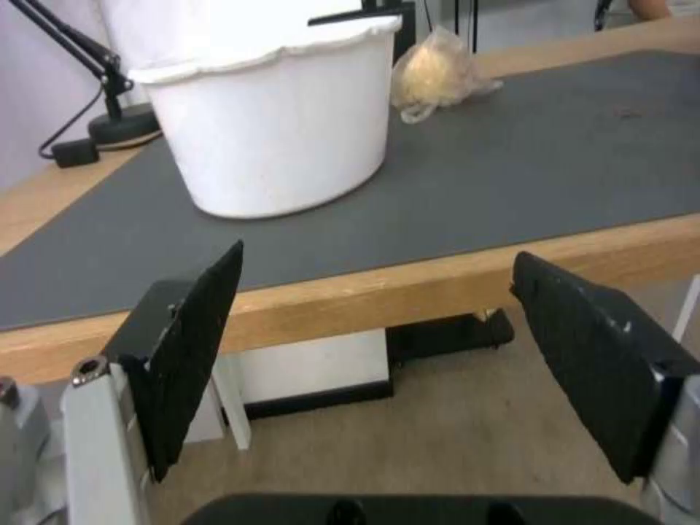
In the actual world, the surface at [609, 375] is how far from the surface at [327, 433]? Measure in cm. 110 centimeters.
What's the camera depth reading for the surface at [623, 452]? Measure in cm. 8 centimeters.
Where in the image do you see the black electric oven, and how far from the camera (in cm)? Not visible.
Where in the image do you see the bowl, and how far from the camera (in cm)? [270, 117], 24 centimeters
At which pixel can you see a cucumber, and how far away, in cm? No cucumber in view.
